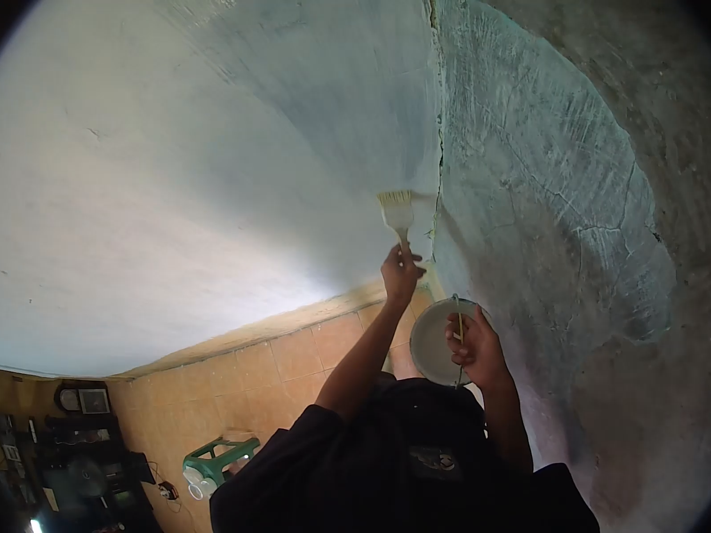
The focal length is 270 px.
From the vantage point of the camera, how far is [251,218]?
0.506 meters

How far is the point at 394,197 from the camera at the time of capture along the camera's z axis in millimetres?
578

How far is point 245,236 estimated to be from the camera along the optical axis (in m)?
0.557

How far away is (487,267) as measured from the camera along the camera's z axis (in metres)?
0.484

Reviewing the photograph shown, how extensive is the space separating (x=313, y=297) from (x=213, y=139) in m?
0.896

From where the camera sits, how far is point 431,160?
495 millimetres

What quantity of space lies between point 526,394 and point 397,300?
0.343 m

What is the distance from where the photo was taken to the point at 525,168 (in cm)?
24.1

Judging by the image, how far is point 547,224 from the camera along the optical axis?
0.243 metres

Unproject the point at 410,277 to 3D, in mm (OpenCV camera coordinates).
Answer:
(109, 21, 538)

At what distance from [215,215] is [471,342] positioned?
1.662 feet

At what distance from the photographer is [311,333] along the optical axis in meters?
1.620

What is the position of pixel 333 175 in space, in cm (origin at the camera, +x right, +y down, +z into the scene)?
(-4.0, -16.3, 47.2)

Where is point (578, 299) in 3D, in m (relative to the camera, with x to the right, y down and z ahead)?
(0.237, 0.033, 0.218)

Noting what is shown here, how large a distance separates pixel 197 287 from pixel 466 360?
26.91 inches

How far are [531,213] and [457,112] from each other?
0.181 metres

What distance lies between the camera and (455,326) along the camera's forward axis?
426 millimetres
